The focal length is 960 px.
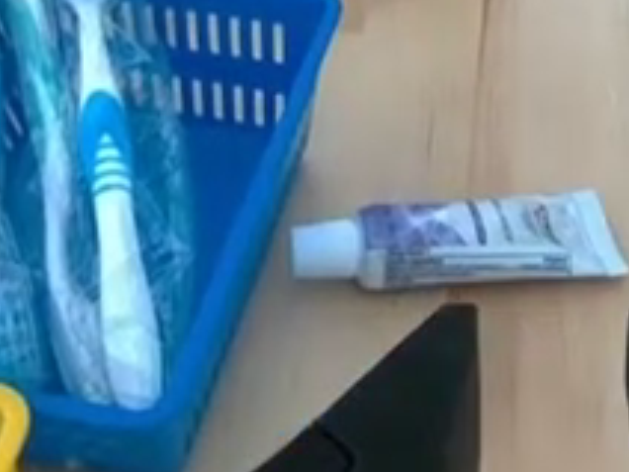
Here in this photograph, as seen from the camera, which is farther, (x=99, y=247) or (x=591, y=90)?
(x=591, y=90)

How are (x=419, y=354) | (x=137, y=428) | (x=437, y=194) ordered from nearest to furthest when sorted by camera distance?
(x=419, y=354)
(x=137, y=428)
(x=437, y=194)

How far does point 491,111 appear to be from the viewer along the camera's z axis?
34.1 cm

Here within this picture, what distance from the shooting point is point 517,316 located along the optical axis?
0.283 metres

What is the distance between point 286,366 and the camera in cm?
27.6

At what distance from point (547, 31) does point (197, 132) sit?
0.470 feet

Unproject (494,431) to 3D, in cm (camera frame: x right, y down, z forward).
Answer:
(4.9, 5.3, 25.9)

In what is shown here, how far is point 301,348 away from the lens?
11.00 inches

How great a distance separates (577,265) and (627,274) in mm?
20

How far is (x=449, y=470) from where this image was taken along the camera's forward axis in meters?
0.079

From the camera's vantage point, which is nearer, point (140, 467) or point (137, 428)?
point (137, 428)

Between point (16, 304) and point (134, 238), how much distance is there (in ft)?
0.106

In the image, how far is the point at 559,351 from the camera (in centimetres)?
27.4

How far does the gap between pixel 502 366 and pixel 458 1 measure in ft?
0.571

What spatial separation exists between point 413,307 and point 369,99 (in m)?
0.094

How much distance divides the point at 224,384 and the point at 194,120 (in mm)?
101

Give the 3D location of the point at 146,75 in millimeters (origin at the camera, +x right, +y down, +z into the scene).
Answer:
(-46, -46, 282)

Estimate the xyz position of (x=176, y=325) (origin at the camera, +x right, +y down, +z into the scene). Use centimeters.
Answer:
(-3.4, 2.3, 25.7)

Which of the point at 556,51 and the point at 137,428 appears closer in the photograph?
the point at 137,428

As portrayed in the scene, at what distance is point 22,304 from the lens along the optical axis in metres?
0.257

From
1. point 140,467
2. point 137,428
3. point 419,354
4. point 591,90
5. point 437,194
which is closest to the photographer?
point 419,354

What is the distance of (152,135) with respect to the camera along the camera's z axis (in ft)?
0.939

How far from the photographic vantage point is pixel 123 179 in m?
0.266
